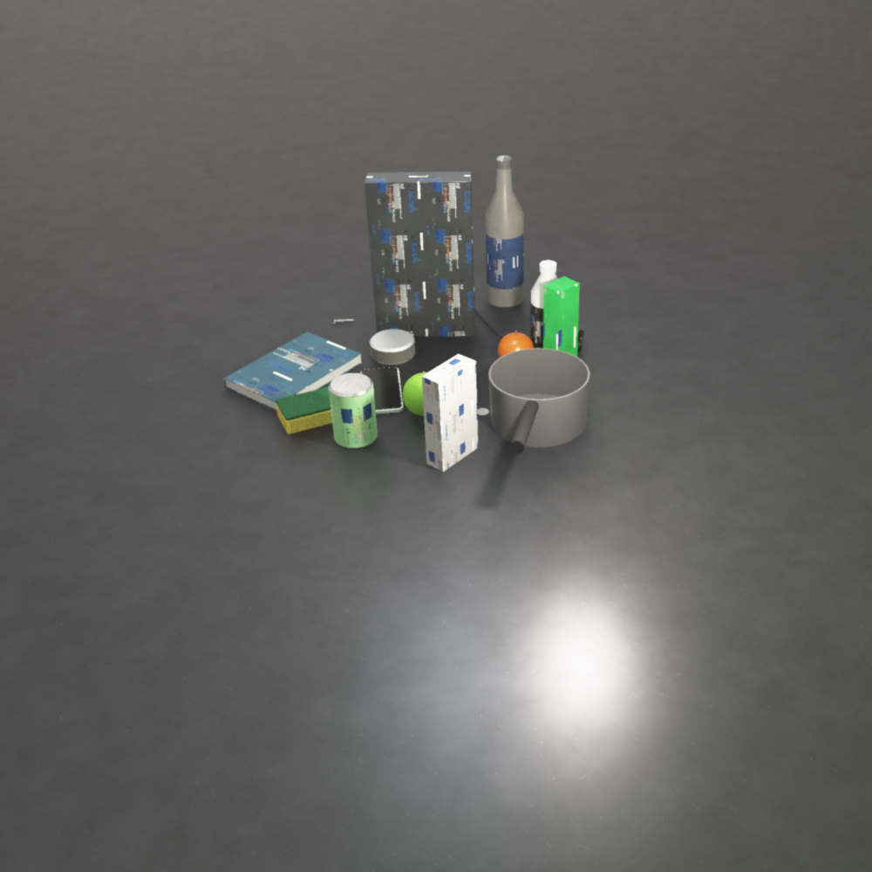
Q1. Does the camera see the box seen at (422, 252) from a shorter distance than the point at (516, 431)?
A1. no

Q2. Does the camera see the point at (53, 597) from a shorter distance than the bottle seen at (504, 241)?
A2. yes

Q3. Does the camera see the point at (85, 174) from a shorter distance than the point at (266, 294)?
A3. no

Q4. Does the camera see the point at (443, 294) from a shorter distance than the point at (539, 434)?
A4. no

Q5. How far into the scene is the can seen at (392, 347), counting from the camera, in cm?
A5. 211 centimetres from the camera.

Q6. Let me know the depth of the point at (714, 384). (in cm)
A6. 202 centimetres from the camera.

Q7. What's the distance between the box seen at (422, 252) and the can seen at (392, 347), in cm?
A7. Approximately 19 centimetres.

